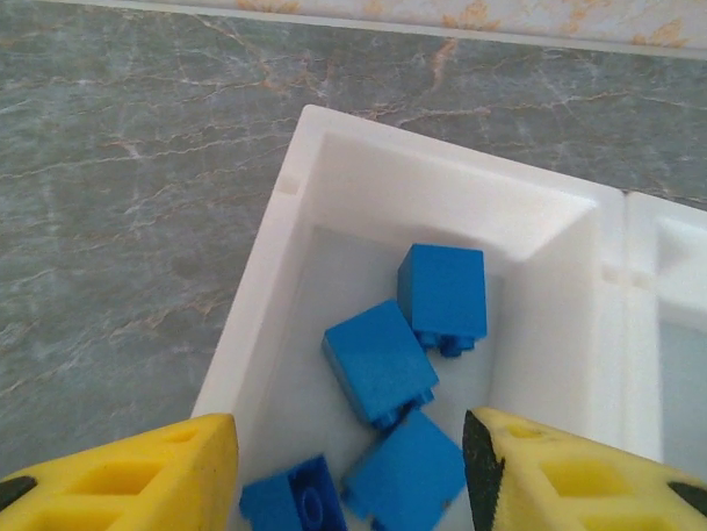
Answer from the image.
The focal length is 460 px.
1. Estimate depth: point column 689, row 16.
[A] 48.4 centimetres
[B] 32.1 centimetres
[B]
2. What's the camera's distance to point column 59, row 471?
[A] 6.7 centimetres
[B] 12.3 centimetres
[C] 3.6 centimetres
[A]
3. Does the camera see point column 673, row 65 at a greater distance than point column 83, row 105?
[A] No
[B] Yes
[B]
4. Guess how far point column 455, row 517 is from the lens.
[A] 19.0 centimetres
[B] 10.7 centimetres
[A]
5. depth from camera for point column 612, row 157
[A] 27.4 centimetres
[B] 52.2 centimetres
[A]
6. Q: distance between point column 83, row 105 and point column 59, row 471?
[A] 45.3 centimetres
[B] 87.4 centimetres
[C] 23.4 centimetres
[C]
